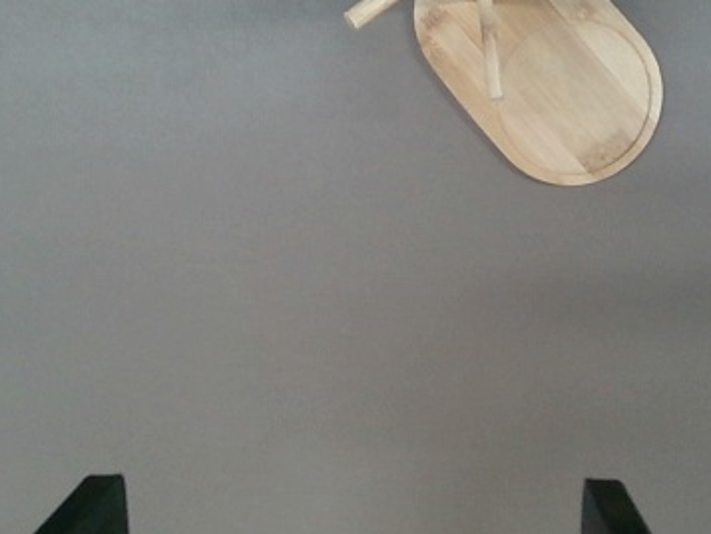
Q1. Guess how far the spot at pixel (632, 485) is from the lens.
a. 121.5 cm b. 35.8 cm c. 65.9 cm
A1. c. 65.9 cm

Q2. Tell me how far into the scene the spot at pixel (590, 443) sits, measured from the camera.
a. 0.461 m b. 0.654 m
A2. b. 0.654 m

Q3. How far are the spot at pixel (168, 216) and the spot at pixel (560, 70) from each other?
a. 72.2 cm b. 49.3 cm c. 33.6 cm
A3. c. 33.6 cm

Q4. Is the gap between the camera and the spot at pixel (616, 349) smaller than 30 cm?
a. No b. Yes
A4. a. No

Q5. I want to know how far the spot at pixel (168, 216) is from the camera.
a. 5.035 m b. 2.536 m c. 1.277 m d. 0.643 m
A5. d. 0.643 m

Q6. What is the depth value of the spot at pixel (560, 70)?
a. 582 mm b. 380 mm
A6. a. 582 mm

